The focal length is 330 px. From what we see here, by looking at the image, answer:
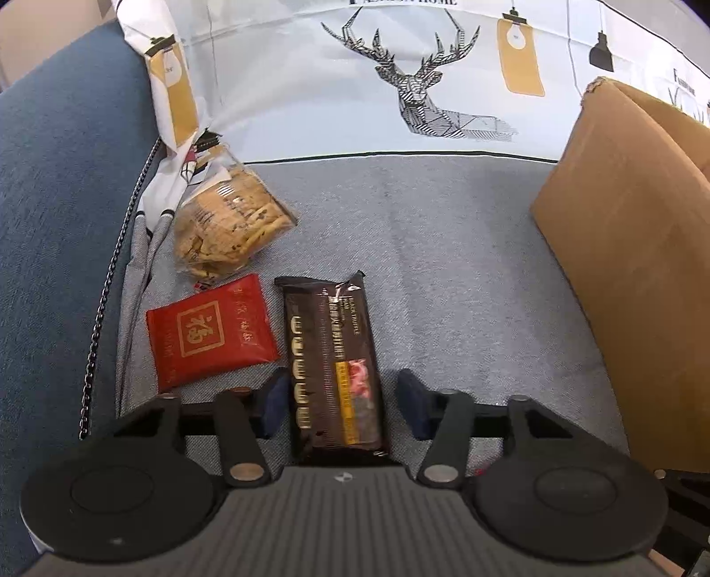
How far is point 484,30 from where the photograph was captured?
27.7cm

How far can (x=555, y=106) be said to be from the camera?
309 millimetres

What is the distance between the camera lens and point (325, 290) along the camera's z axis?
158 millimetres

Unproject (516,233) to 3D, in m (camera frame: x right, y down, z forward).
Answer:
(0.122, -0.044, 0.214)

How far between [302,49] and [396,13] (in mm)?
114

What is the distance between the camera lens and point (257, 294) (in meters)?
0.182

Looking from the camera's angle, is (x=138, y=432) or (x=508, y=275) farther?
(x=508, y=275)

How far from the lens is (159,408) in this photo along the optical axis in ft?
0.261

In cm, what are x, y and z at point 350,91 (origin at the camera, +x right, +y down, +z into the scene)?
(0.4, -21.4, 30.2)

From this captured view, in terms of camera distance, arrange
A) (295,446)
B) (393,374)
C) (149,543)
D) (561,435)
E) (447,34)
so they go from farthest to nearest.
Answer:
(447,34) > (393,374) > (295,446) > (561,435) > (149,543)

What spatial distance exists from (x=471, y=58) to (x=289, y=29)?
211 millimetres

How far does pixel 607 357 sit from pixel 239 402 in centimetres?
21.0

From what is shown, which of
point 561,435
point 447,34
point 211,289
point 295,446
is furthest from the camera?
point 447,34

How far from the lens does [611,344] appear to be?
6.17 inches

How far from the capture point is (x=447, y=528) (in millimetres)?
45

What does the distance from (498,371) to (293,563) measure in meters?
0.155

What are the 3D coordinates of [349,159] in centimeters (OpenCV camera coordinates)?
(0.3, -11.0, 25.3)

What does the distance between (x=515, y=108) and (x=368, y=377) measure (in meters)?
0.361

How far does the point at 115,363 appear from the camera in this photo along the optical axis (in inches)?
6.46

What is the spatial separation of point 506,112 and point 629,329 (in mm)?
285

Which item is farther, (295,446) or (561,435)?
(295,446)

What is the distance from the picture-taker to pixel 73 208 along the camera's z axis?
14.4 centimetres

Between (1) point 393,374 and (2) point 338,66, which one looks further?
(2) point 338,66
